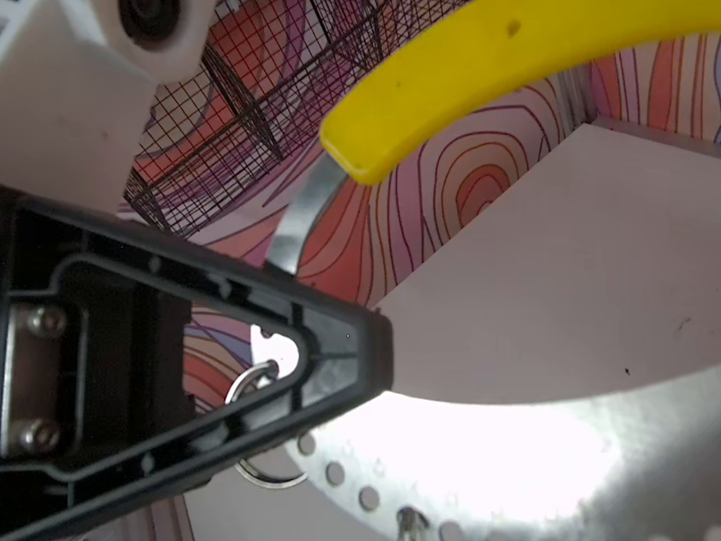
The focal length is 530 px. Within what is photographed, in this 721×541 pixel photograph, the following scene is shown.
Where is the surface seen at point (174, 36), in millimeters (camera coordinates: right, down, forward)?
(-51, -61, 153)

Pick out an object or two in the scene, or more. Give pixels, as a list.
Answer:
- small split ring (406, 534)

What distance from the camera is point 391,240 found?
73.2 cm

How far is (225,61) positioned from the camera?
0.536 metres

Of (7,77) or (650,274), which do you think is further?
(650,274)

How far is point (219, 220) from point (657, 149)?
0.544m

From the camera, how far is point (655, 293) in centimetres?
50.7

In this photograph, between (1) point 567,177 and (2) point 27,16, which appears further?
(1) point 567,177

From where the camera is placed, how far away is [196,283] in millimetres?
110

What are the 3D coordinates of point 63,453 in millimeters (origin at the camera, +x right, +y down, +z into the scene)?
(-60, 35, 110)

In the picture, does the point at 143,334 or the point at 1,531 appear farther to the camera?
the point at 143,334

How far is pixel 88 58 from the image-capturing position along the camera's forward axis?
0.139m

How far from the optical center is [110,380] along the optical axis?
119mm

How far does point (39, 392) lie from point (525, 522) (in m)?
0.100

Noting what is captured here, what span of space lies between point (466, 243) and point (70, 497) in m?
0.625

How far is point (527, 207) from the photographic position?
68.6 cm

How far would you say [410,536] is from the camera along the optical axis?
102 millimetres

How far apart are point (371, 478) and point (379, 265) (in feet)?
2.056
